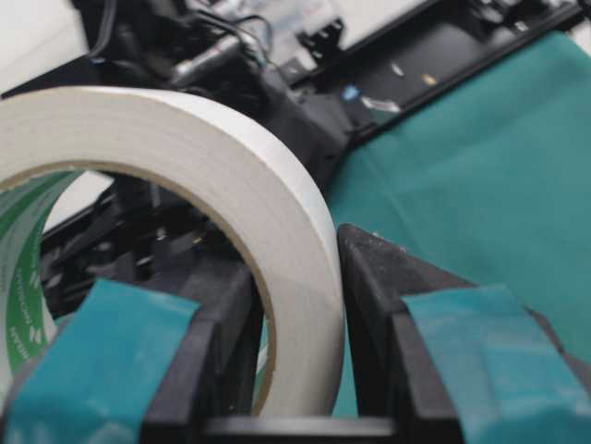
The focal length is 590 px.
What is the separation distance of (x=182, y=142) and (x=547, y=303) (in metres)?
0.37

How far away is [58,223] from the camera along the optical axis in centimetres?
88.5

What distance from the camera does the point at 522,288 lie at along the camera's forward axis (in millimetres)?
434

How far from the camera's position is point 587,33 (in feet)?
1.94

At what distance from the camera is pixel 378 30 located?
0.77 meters

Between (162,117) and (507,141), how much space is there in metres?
0.49

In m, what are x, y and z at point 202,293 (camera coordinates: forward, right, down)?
(0.099, -0.014, 0.013)

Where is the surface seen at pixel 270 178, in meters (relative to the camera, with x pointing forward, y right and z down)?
(0.114, -0.003, -0.008)

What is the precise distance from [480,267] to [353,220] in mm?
144

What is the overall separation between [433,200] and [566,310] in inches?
6.57

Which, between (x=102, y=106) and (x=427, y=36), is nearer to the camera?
(x=102, y=106)

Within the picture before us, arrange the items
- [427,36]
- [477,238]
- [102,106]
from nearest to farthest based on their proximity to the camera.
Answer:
[102,106] → [477,238] → [427,36]

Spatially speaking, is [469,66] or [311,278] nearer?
[311,278]

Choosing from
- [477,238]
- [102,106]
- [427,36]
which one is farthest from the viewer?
[427,36]

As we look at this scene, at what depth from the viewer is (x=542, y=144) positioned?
51.7cm

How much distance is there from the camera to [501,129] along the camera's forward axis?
55.5 cm

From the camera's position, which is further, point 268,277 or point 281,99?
point 281,99

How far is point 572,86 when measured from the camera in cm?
54.6

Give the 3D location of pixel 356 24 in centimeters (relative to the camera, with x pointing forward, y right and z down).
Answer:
(84.8, 10.3, -27.9)

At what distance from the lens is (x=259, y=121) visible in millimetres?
601

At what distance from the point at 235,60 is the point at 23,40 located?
2197 millimetres

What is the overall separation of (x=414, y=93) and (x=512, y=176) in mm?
184

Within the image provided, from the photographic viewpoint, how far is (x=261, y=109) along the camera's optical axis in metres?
0.60
